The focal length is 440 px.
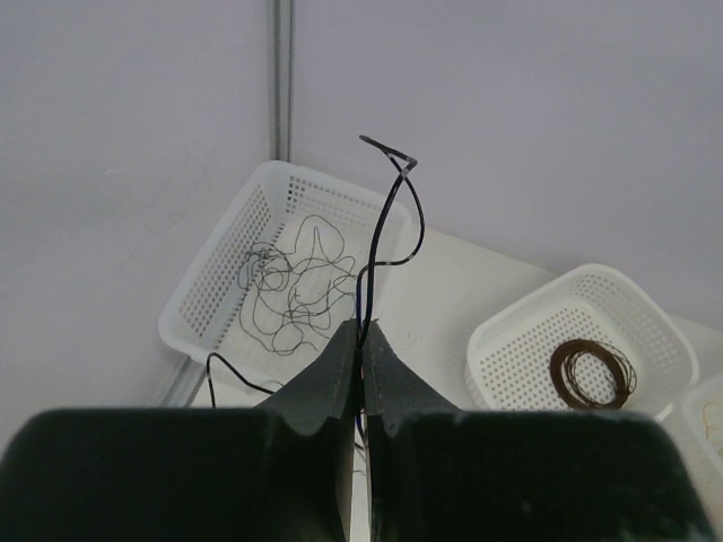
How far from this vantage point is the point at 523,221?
0.760m

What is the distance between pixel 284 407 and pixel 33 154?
1.102ft

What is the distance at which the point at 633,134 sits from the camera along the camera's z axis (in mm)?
577

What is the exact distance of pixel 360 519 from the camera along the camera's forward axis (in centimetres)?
10.2

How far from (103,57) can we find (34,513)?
40.1 cm

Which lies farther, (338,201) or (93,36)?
(338,201)

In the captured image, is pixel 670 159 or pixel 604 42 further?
pixel 670 159

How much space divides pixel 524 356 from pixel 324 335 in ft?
1.083

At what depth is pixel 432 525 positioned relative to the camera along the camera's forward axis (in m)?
0.029

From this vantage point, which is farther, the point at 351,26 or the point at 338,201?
the point at 338,201

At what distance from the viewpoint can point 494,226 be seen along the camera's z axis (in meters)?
0.789

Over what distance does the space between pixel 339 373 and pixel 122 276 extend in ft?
1.456

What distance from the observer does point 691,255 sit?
2.316ft

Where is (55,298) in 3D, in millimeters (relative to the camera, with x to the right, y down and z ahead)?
(-266, 18, 378)

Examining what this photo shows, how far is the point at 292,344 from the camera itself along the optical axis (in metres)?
0.675

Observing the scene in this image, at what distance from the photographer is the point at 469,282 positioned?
2.598ft

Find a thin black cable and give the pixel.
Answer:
(391,215)

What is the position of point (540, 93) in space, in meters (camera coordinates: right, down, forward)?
(0.228, -0.239, 0.570)
